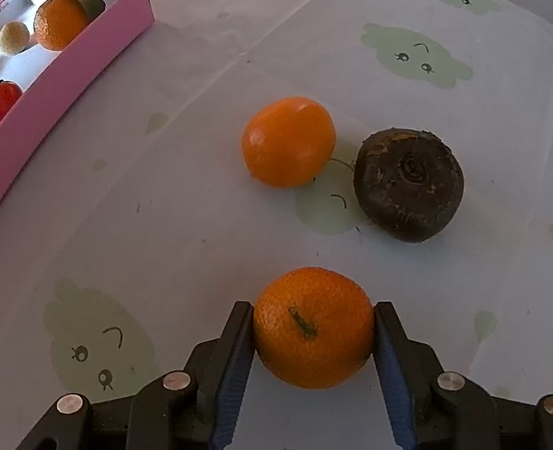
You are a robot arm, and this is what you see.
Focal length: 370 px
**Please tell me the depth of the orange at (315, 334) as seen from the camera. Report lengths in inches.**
4.0 in.

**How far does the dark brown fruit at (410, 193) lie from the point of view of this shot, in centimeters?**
12.8 cm.

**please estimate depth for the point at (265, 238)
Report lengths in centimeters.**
14.5 cm.

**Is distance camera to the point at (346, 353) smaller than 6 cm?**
No.

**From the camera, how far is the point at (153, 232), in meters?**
0.148 m.

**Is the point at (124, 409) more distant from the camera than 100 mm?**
No.

